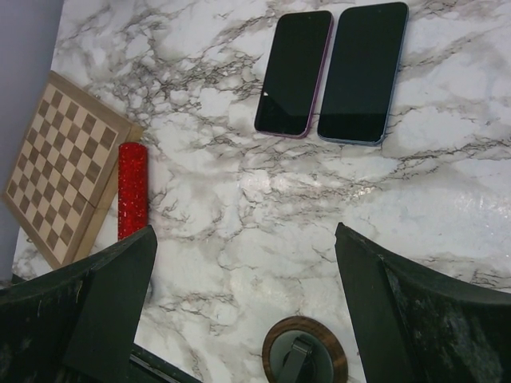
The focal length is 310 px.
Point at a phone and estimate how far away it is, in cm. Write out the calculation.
Position in the image: (368, 44)
Endpoints: (329, 64), (394, 77)
Span in pixels = sqrt((394 - 329)**2 + (77 - 64)**2) = 66 px
Physical span ~ 7.0 cm
Distance = focal length * physical span / span in pixels = 310 * 7.0 / 66 = 32.9 cm
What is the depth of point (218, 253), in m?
0.399
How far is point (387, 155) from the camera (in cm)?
31.3
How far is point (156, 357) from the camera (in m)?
0.434
